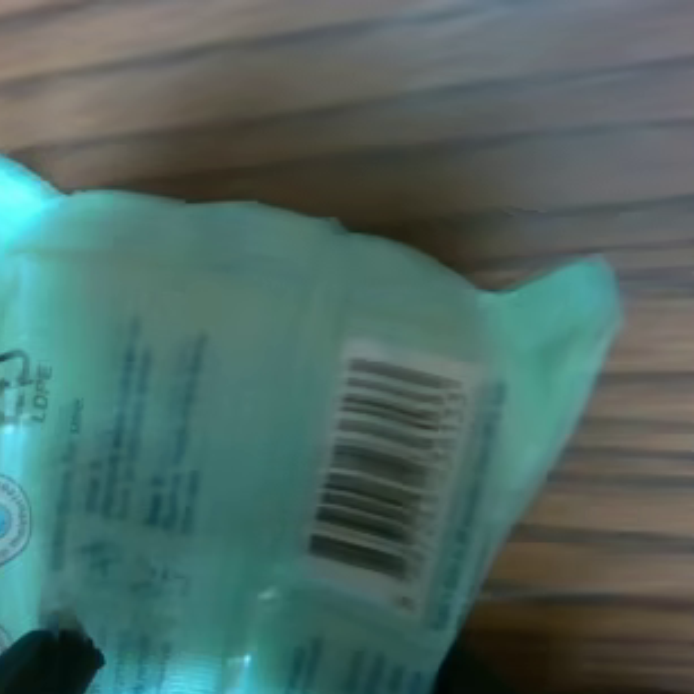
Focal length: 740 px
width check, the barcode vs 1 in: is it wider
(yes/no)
No
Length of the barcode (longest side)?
The longest side of the barcode is approximately 1.1 in.
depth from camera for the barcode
Seen from the camera, the barcode lies at a depth of 3.2 in.
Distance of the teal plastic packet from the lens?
Seen from the camera, the teal plastic packet lies at a depth of 3.3 in.
